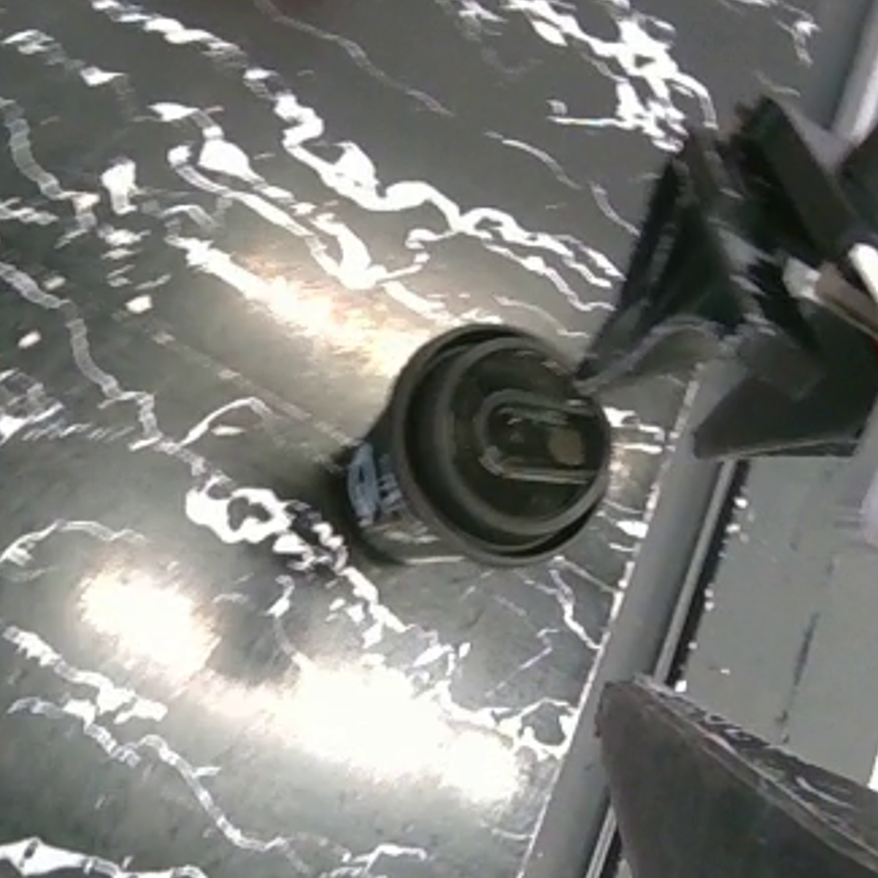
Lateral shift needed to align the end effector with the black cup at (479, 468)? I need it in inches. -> 2.3 right
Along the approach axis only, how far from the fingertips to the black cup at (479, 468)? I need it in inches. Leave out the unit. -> 7.0
